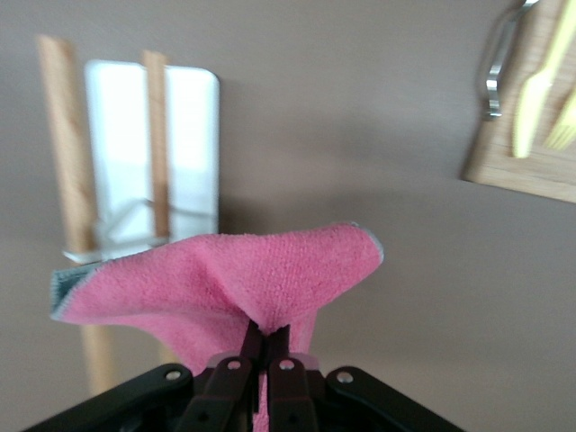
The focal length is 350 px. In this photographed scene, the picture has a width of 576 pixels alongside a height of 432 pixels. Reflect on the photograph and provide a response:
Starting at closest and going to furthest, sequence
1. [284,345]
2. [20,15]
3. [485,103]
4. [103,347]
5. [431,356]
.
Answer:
[284,345], [103,347], [20,15], [485,103], [431,356]

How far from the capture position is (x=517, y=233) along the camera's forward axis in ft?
1.28

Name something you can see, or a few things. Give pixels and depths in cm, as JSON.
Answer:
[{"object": "white tray", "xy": [194, 134], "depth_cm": 31.4}, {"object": "cloth", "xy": [235, 286], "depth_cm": 14.8}]

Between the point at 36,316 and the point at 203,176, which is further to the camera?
the point at 36,316

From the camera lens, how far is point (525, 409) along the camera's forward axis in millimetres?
480

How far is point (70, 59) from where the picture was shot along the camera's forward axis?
0.19m

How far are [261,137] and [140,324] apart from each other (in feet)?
0.69

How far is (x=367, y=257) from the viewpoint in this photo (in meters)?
0.15

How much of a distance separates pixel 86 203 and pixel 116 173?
0.417 ft

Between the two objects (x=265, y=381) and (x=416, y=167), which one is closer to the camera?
(x=265, y=381)

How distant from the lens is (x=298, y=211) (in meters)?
0.36

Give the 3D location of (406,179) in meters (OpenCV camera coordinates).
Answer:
(0.119, -0.041, 0.358)

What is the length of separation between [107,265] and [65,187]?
2.65 inches

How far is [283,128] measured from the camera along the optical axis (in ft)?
1.08

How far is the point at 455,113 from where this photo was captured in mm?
342

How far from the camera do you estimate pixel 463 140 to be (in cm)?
35.1

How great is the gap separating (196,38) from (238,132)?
86 mm

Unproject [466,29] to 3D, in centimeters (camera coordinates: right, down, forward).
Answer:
(16.2, -17.6, 31.8)
